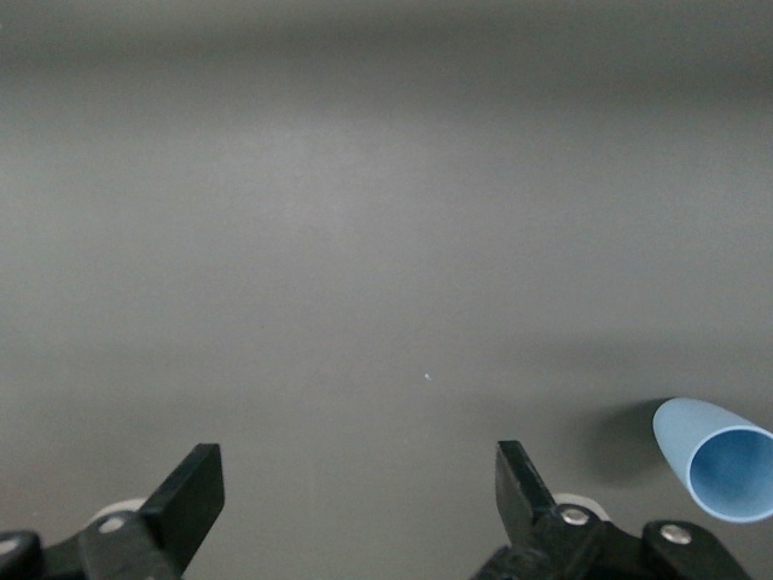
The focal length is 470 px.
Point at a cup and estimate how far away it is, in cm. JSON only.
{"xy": [718, 452], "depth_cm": 44.1}
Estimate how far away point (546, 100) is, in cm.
45.2
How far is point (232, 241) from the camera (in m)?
0.52
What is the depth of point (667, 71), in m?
0.43
